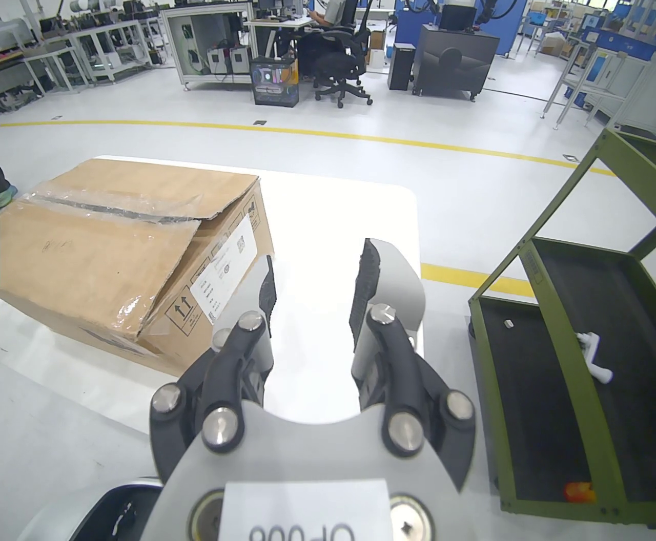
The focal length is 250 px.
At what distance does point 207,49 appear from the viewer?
2834mm

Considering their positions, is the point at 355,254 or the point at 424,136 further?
the point at 424,136

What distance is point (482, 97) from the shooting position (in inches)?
116.01

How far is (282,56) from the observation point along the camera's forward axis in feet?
8.546

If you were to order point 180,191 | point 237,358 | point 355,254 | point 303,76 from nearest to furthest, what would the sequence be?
point 237,358 → point 180,191 → point 355,254 → point 303,76

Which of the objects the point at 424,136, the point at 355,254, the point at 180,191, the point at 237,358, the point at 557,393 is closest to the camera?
the point at 237,358

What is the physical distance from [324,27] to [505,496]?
377.6 cm

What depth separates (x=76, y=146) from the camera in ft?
6.985

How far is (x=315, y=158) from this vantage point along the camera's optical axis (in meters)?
1.906

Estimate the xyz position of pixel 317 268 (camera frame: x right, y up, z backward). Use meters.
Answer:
(-0.006, -0.013, -0.442)

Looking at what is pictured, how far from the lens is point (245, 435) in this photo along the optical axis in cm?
5.6

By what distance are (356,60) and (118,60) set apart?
379.7 centimetres

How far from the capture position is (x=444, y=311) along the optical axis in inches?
41.88

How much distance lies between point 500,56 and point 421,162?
17.188ft

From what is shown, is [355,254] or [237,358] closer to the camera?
[237,358]

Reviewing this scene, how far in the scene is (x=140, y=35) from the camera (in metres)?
3.619

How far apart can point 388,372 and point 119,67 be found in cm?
556.9

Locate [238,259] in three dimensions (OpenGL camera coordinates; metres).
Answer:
(-0.107, 0.001, -0.318)

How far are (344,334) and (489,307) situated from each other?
0.852 metres

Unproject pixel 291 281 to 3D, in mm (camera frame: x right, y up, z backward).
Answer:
(-49, -35, -423)

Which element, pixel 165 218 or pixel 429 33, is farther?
pixel 429 33

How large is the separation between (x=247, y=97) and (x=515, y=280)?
3187mm

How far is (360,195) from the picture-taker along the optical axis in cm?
57.5
